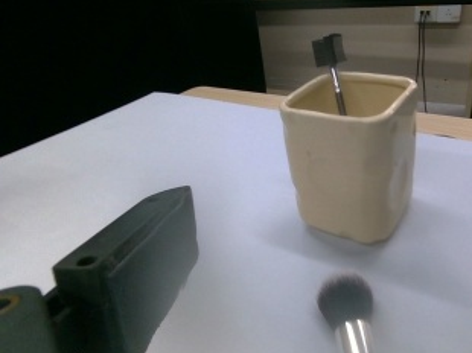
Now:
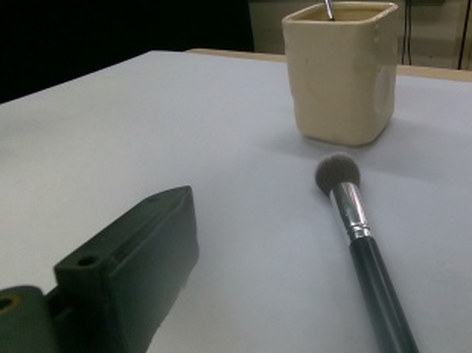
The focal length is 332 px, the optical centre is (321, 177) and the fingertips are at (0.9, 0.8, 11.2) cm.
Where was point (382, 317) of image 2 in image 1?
out of view
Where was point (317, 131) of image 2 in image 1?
[323, 225]
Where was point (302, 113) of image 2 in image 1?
[305, 205]
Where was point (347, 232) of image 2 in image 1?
out of view
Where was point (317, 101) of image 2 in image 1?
[322, 195]
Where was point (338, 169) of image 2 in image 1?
[345, 297]
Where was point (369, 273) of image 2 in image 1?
out of view
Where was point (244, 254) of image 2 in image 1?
out of view
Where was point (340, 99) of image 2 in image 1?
[349, 198]
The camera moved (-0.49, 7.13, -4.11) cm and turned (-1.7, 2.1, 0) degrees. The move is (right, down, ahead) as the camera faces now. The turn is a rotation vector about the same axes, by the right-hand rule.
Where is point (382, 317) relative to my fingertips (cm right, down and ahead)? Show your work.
Same point in image 1: out of view, so can't triangulate
Estimated depth: about 15.6 cm
Right of the camera = (x - centre x) * depth / focal length = (382 - 321) * 15.6 / 332 = 2.9 cm
Down from the camera = (y - centre y) * depth / focal length = (317 - 177) * 15.6 / 332 = 6.6 cm
Offset = (right, down, depth) - fingertips = (2.9, 6.6, 15.6) - (0.9, 0.8, 11.2) = (2.0, 5.8, 4.4) cm
Between the fingers? no
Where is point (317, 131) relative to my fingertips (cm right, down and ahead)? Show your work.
Same point in image 1: (323, 225)
Lens distortion: small
Corrected for the turn = (323, 225) rotated by (1.7, -2.1, 0) degrees = (311, 215)
Shift in y = 215 - 131 = 84 px
Pixels from centre = 215 - 177 = 38 px
Depth = (focal length * move down - pixels from centre * move ahead) / shift = (332 * 7.13 - 38 * (-4.11)) / 84 = (2367.16 - (-156.18)) / 84 = 2523.34 / 84 = 30.0 cm
Right of the camera = (x - centre x) * depth / focal length = (317 - 321) * 30.0 / 332 = -0.4 cm
Down from the camera = (y - centre y) * depth / focal length = (131 - 177) * 30.0 / 332 = -4.2 cm
Offset = (right, down, depth) - fingertips = (-0.4, -4.2, 30.0) - (0.9, 0.8, 11.2) = (-1.3, -5.0, 18.8) cm
Between the fingers? no
